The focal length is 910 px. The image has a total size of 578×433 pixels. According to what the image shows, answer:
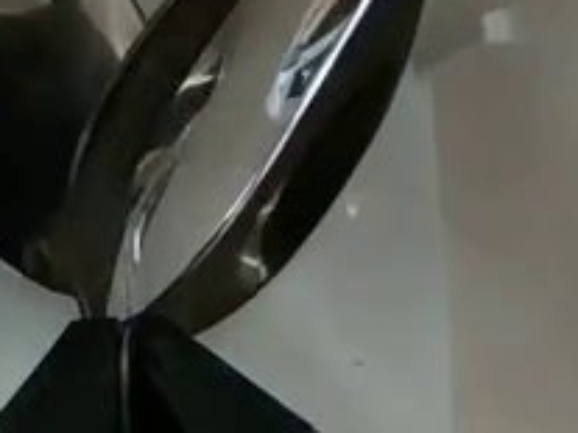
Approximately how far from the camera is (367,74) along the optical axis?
0.112m

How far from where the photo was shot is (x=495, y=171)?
0.459 feet

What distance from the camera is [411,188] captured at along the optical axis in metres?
0.141

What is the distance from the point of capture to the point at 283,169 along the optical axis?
107mm

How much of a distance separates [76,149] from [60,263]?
0.047ft

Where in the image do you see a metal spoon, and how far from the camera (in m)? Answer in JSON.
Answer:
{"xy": [263, 71], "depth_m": 0.103}

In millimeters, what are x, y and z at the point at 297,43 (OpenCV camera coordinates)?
(0, -19, 102)

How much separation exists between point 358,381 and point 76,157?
0.056 metres

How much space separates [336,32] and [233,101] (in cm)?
1.3

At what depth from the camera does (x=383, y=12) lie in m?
0.110

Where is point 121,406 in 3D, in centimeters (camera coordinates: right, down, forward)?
(-1.6, 1.8, 8.4)

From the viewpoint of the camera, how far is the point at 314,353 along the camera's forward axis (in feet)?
0.448

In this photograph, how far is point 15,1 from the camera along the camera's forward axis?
0.361ft

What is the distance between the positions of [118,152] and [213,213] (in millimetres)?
15

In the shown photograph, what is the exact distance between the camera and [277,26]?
104mm
